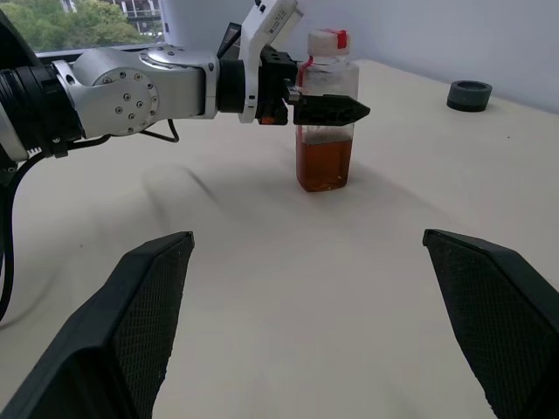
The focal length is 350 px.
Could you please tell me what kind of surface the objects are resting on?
They are resting on a smooth, pale, flat surface that looks like a tabletop.

i need the depth for the bottle at 324,164
375 millimeters

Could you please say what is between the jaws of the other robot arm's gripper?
A clear bottle of reddish-brown liquid

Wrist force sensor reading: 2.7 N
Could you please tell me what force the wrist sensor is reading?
The wrist force sensor is reading 2.7 N.

Tell which is farther away: the spot at 380,189 or the spot at 113,105.
the spot at 380,189

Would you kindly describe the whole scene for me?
A white and black robot arm reaches in from the left and holds a clear bottle partly filled with reddish-brown liquid over a pale surface. A small dark round object sits farther back on the right, and greenery shows through a window at the upper left. Two dark gripper fingers frame the view from the lower corners.

